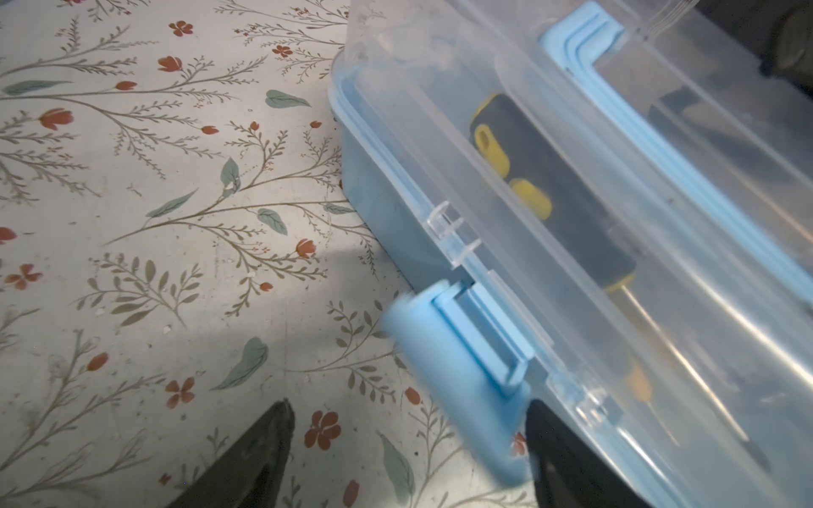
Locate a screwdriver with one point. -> (541, 189)
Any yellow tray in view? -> No.
